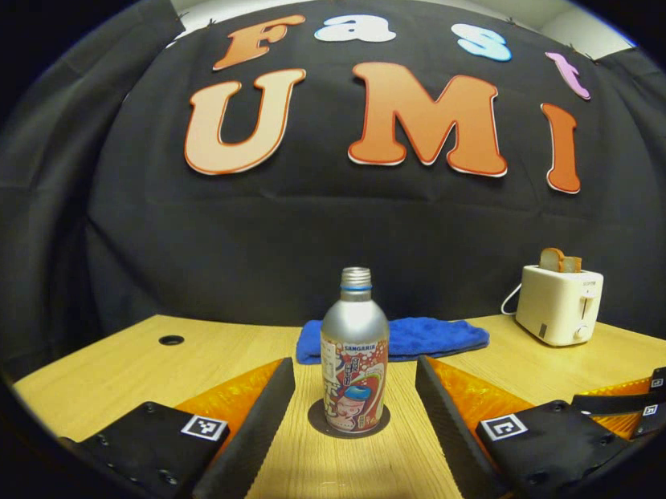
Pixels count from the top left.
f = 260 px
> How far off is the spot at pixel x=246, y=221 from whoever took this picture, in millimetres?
513
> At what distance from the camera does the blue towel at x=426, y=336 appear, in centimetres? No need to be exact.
44
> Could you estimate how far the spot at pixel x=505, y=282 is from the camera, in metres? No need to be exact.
0.55
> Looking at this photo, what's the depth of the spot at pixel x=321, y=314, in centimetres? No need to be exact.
55
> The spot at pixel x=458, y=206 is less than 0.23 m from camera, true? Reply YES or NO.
NO
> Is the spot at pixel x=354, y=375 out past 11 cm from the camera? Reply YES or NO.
YES
